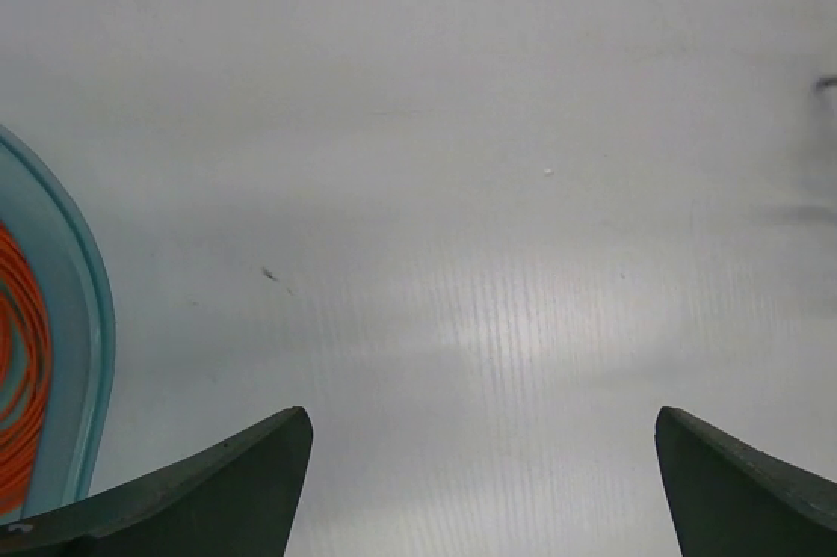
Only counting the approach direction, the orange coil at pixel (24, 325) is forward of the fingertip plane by 7 cm.
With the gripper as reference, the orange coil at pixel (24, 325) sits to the left.
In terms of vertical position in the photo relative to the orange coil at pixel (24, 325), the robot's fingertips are further down.
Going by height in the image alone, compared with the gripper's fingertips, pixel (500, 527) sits lower.
